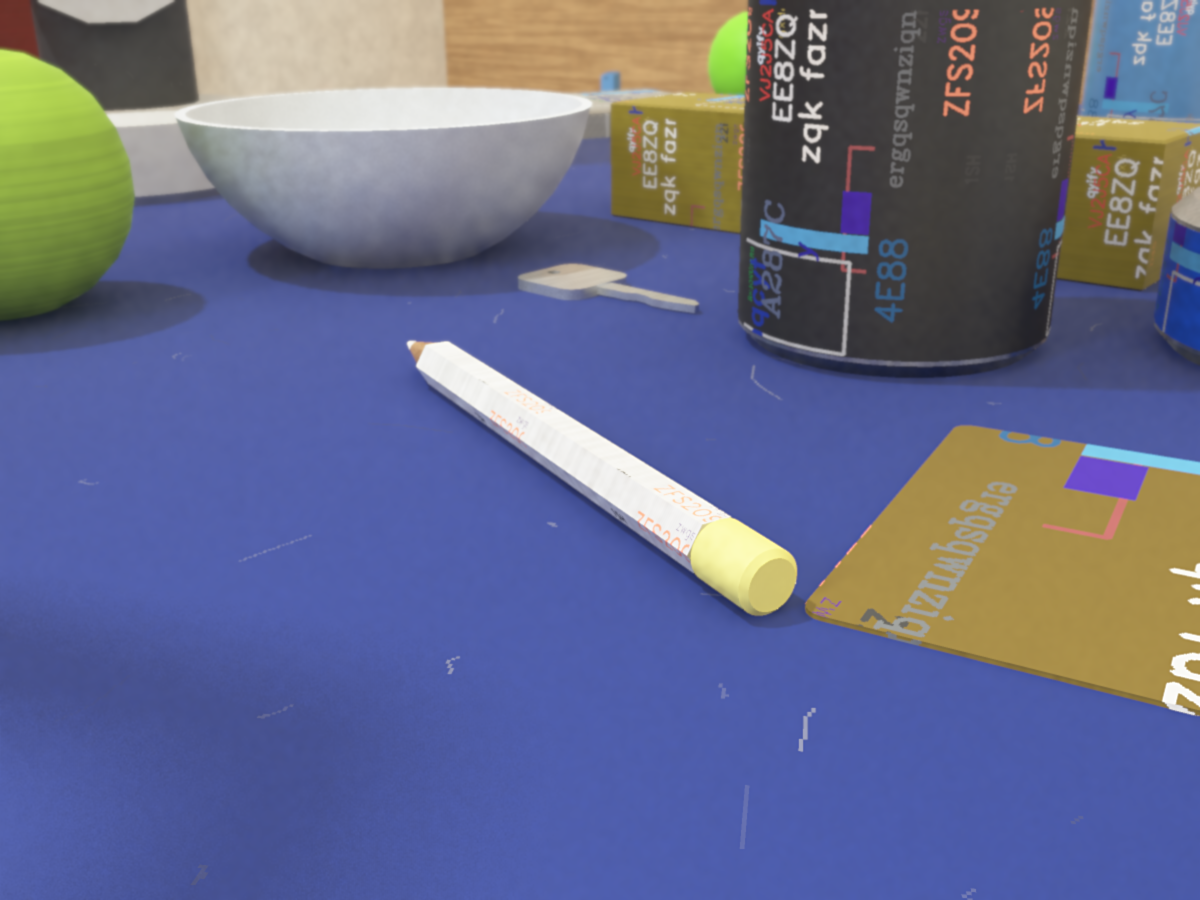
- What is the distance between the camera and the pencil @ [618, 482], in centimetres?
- The pencil @ [618, 482] sits about 19.4 cm away.
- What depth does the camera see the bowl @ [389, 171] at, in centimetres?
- 33.2 cm.
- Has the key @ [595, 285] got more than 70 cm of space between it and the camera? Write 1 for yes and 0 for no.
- 0
